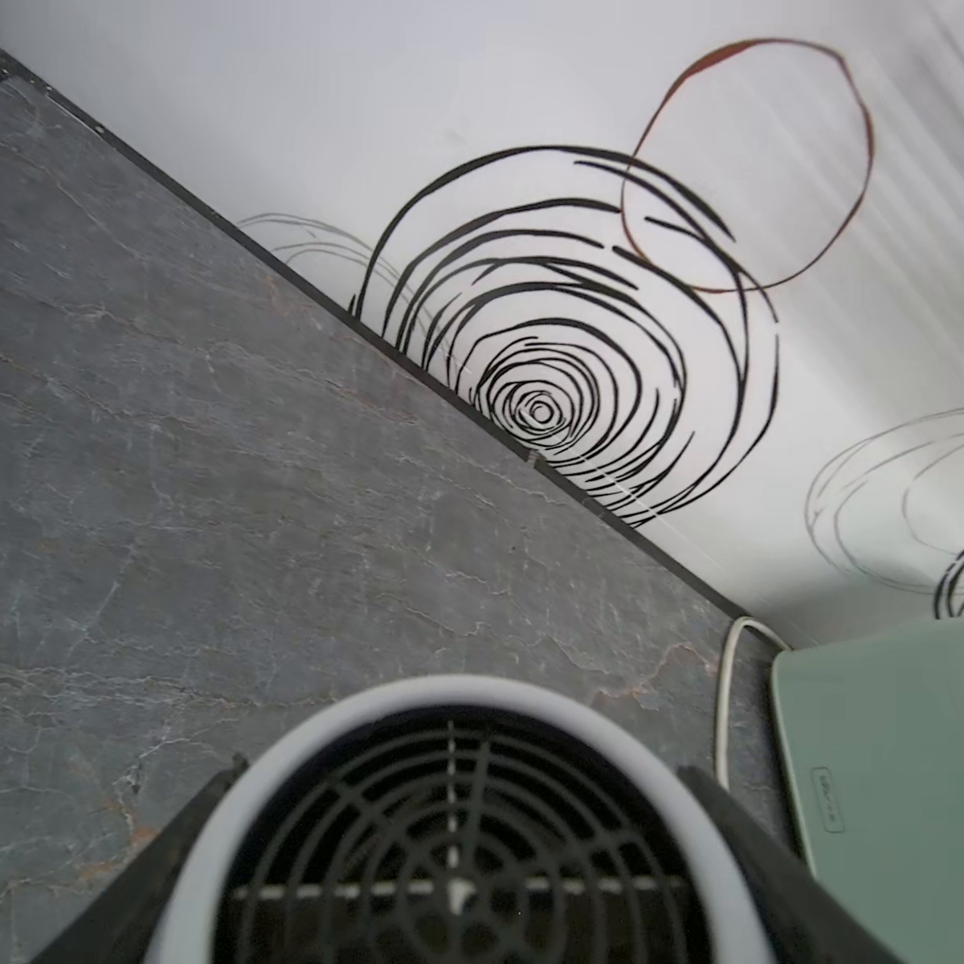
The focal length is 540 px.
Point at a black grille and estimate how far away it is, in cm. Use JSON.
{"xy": [456, 838], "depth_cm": 7.1}
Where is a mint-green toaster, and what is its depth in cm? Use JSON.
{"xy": [949, 845], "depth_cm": 32.7}
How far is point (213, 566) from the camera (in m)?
0.262
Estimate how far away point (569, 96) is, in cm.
27.9
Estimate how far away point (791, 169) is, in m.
0.276
